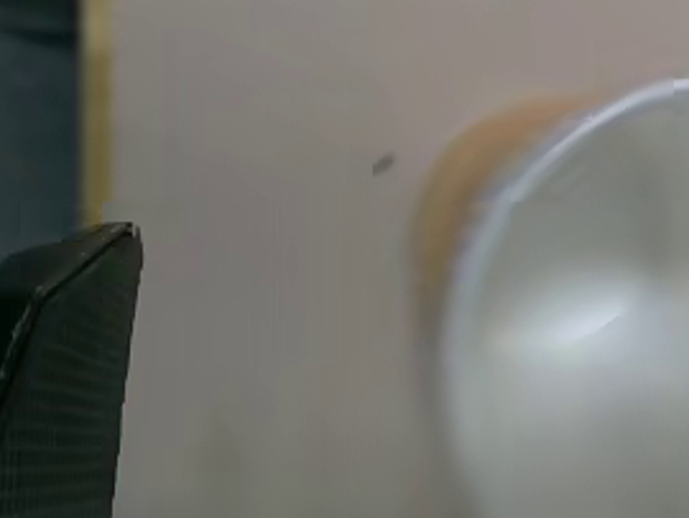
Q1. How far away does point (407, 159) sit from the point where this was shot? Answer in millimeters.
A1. 207

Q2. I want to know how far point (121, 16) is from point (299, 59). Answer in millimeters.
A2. 36

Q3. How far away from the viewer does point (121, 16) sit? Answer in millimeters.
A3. 193

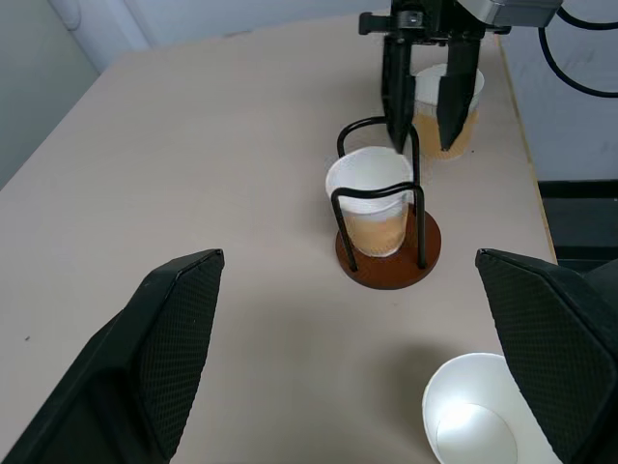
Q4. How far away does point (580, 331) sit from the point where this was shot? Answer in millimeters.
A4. 63

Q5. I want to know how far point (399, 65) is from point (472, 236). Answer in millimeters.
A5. 178

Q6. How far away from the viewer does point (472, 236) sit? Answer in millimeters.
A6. 359

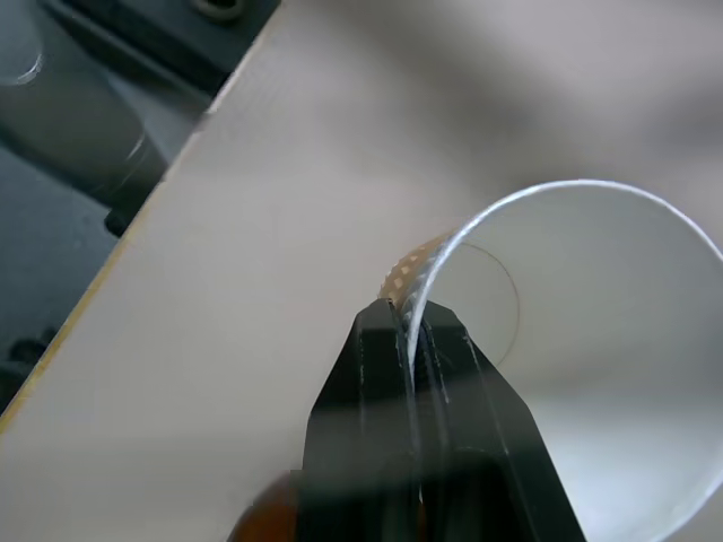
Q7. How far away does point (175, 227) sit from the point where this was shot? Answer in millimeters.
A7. 200

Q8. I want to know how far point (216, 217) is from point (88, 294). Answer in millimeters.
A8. 64

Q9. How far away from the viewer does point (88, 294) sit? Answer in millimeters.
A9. 192

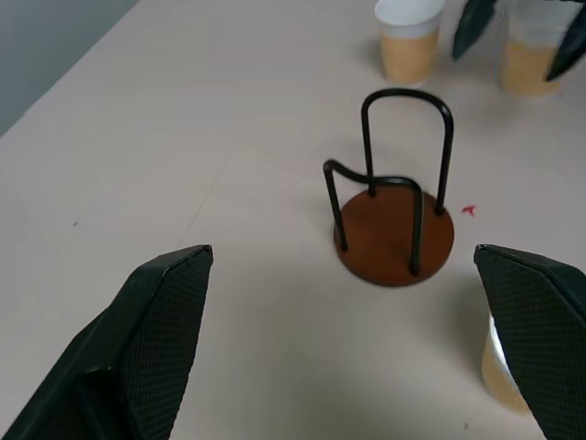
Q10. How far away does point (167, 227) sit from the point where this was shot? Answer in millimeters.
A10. 403

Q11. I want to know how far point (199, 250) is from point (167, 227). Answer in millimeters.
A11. 324

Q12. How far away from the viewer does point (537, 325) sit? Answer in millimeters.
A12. 75

